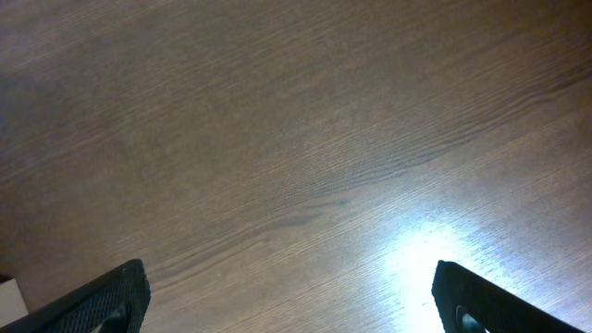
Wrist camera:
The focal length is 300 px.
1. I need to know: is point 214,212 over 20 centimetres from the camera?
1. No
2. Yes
2
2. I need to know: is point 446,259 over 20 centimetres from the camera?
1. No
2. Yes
2
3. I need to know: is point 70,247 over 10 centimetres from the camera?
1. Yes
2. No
1
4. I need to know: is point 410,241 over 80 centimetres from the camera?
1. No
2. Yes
1
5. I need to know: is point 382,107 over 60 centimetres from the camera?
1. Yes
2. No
2
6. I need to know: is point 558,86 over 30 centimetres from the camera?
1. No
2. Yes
2
